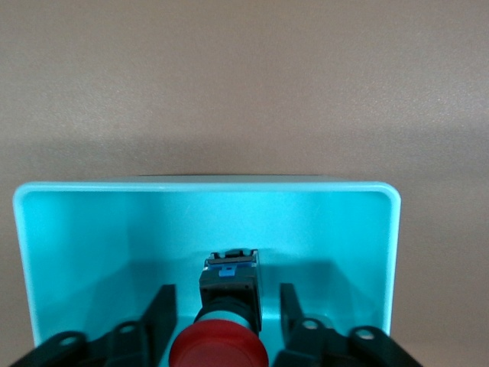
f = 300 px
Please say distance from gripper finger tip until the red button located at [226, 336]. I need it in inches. 2.3
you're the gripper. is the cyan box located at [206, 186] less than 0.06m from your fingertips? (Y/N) N.
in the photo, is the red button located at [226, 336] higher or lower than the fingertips Lower.
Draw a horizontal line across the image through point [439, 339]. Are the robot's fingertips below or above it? Above.
